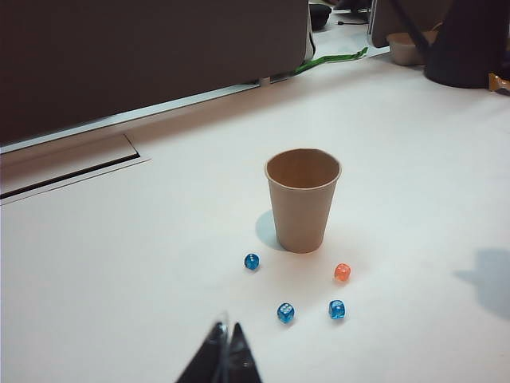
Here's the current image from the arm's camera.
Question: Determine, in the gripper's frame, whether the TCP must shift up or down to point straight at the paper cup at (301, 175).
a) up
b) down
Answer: b

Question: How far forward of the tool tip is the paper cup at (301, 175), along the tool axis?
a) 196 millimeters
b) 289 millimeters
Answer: b

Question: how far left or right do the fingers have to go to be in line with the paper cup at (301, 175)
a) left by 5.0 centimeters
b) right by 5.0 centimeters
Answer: b

